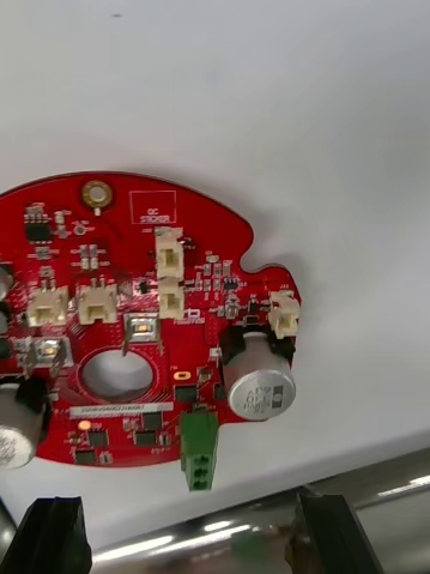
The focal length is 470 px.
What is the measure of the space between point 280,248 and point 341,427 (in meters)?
0.065

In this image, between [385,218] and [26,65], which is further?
[385,218]

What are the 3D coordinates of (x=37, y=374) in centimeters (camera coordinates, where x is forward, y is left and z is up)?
(11.7, 4.5, -2.2)

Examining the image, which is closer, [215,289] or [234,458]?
[215,289]

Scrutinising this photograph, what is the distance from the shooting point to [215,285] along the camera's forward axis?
0.111 metres

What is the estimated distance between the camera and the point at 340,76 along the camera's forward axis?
10.7 cm

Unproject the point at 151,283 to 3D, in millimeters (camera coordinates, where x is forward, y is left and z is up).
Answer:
(107, 15, 1)

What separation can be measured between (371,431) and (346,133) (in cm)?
9.3

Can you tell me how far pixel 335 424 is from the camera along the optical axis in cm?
14.8

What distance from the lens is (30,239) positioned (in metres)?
0.098

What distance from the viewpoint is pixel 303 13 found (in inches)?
3.96

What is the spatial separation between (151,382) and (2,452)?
4.0 centimetres

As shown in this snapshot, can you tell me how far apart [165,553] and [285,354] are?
0.086 metres

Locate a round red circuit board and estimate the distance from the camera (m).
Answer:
(122, 324), 0.113 m

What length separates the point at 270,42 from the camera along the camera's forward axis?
4.02 inches

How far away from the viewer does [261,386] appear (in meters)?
0.107

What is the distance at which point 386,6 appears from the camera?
0.102 meters

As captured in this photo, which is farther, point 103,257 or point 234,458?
point 234,458
